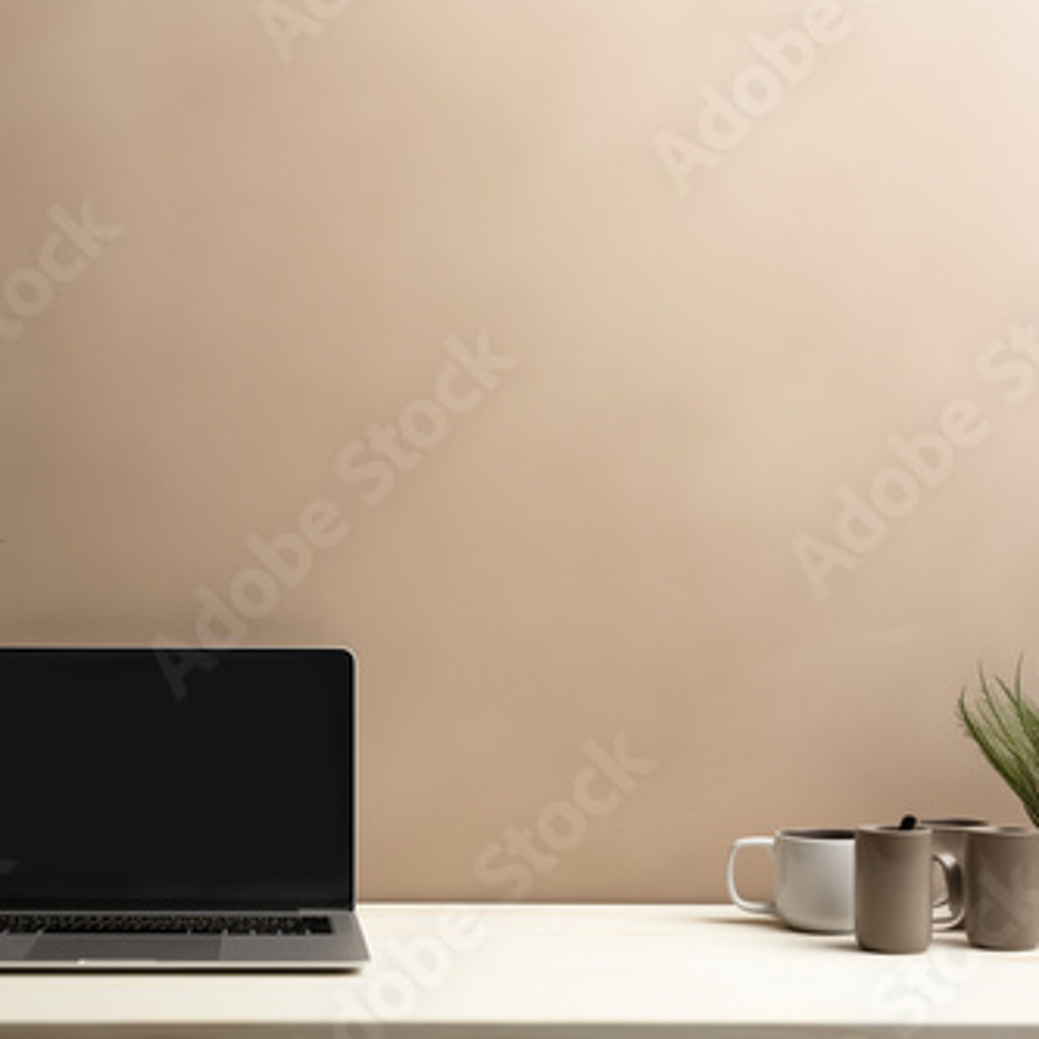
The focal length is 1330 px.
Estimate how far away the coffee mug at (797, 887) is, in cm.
136.5
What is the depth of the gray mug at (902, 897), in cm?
128.4
